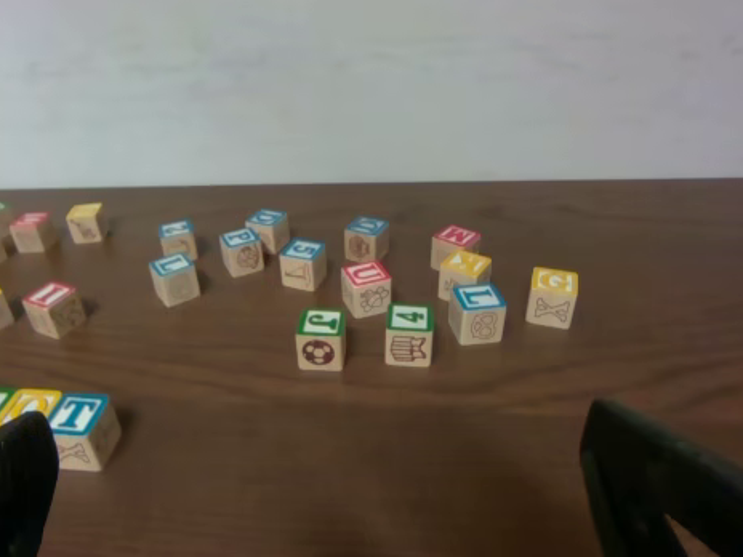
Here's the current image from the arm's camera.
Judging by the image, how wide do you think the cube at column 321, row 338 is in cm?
3.1 centimeters
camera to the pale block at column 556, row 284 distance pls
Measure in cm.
36.5 centimeters
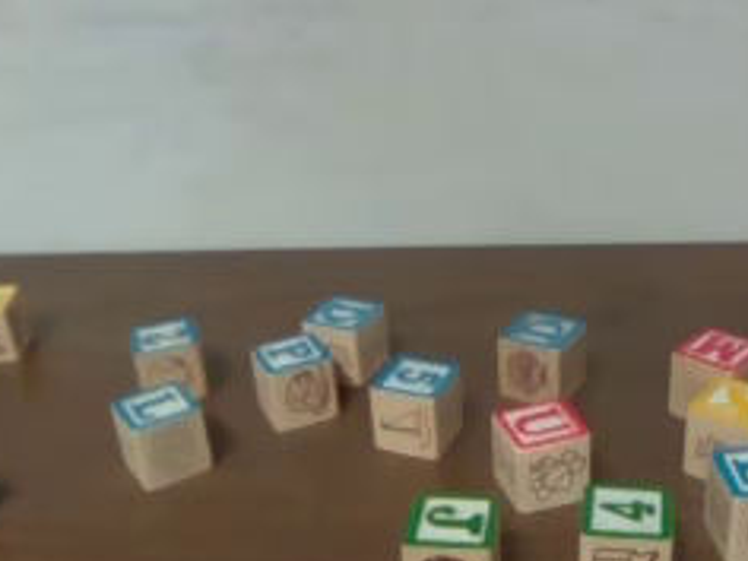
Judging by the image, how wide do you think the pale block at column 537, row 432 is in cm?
3.6 centimeters
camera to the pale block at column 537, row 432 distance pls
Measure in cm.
38.9 centimeters
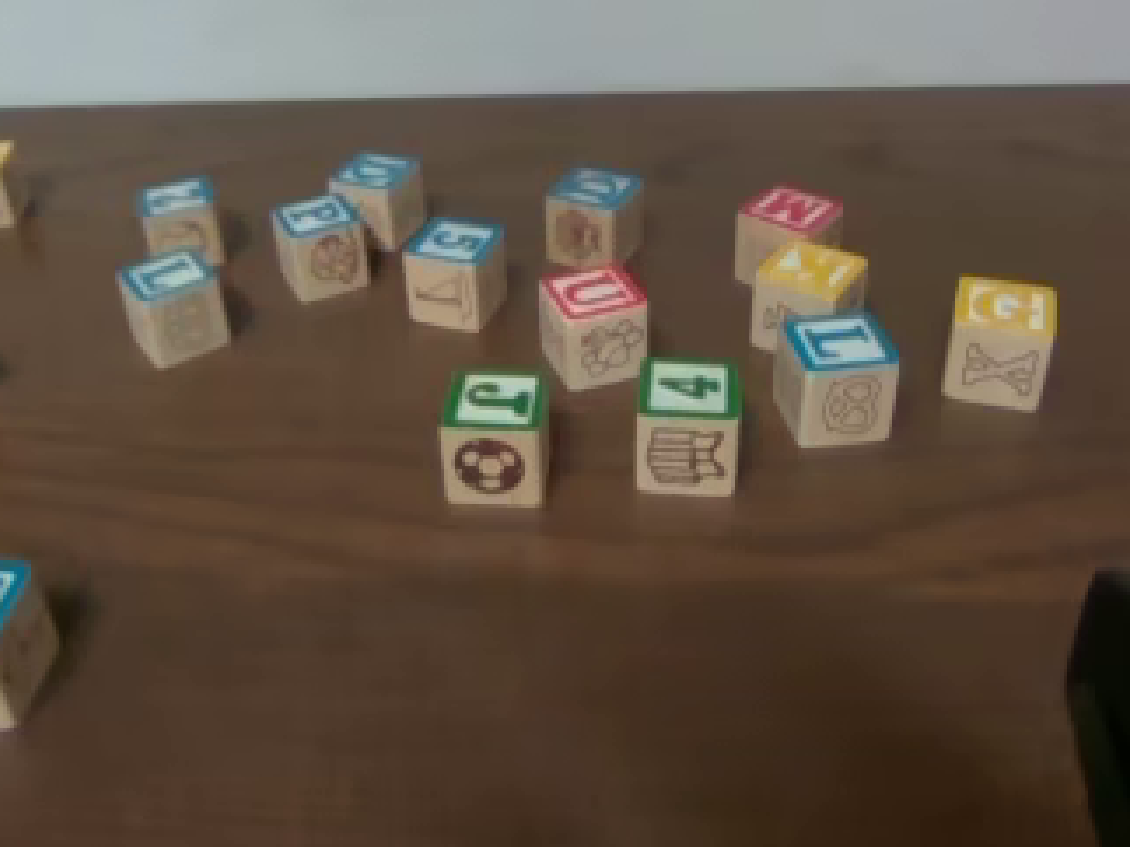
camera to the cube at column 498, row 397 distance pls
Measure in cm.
34.8 centimeters
